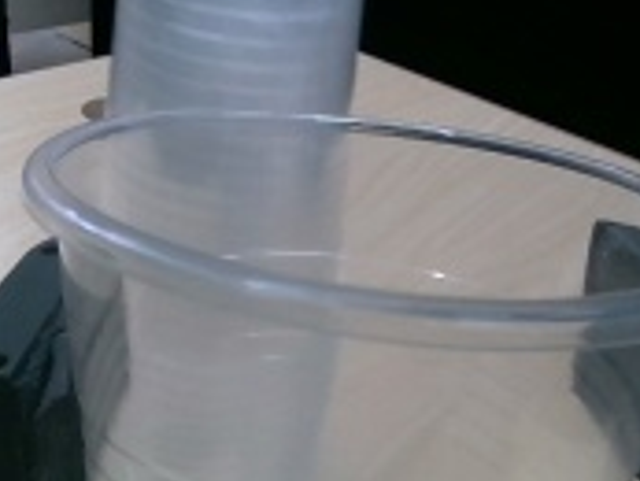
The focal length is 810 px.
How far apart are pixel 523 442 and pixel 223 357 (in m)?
0.03

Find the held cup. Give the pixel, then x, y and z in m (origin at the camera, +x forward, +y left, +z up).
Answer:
[349,449], at (0.063, -0.002, -0.016)

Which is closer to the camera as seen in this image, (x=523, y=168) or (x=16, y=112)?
(x=523, y=168)

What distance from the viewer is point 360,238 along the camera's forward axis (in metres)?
0.13

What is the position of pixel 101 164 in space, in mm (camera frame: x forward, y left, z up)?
(92, 25, 9)

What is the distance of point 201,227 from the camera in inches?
4.64

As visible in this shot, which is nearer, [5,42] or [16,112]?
[16,112]

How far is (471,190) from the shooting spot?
12.3 centimetres

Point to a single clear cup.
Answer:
[360,397]

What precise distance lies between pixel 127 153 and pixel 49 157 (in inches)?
0.66

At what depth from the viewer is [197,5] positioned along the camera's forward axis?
0.15 meters

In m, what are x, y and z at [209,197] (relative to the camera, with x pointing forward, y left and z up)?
(0.117, 0.016, 0.006)

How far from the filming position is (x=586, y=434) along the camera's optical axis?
0.07 metres

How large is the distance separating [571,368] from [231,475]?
2.8 centimetres

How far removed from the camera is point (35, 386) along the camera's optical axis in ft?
0.23

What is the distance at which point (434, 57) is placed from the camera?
1099 millimetres

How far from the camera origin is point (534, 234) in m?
0.12

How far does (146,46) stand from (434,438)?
4.64 inches

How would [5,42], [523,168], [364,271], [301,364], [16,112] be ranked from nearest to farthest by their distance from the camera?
[301,364], [523,168], [364,271], [16,112], [5,42]
